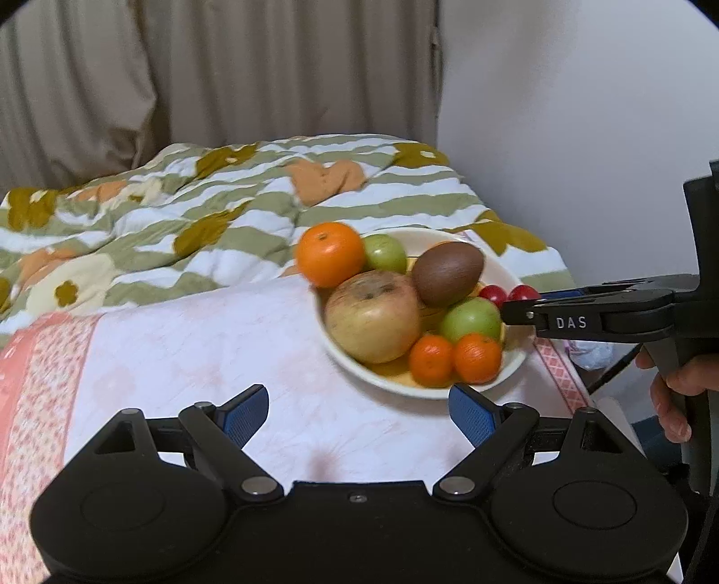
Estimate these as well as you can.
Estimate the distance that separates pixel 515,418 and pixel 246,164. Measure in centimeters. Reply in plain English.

Estimated: 107.9 centimetres.

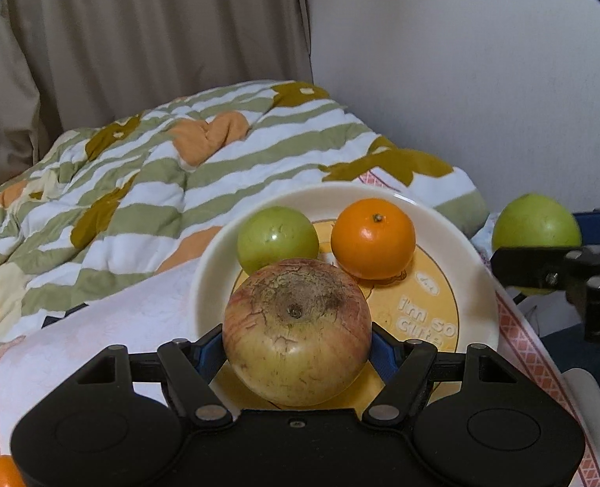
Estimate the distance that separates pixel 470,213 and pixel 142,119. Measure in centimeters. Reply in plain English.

Estimated: 98.2 centimetres.

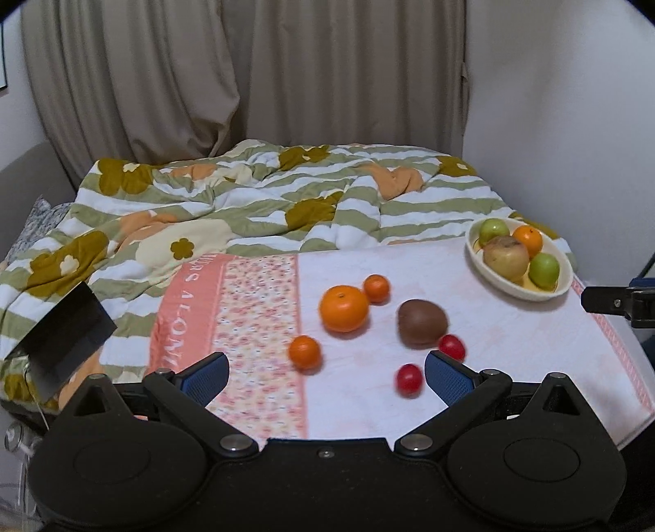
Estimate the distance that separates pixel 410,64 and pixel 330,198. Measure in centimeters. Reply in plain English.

Estimated: 92.4 centimetres.

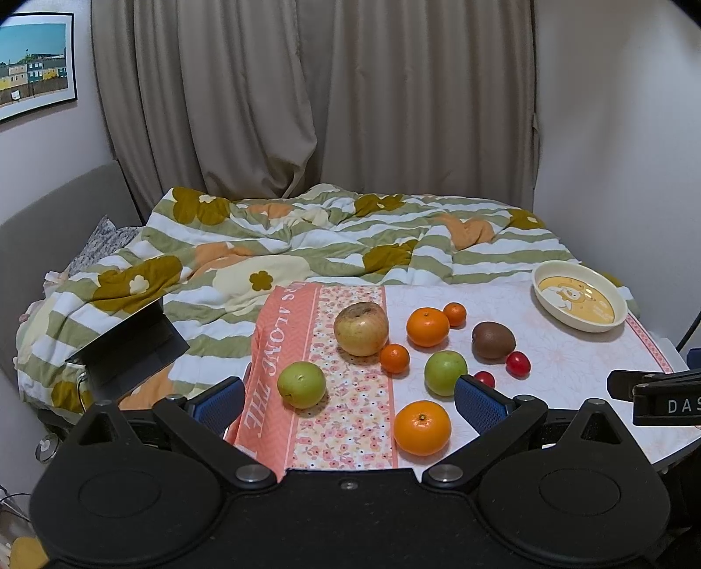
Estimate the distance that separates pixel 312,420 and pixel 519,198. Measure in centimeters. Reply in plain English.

Estimated: 161.1 centimetres.

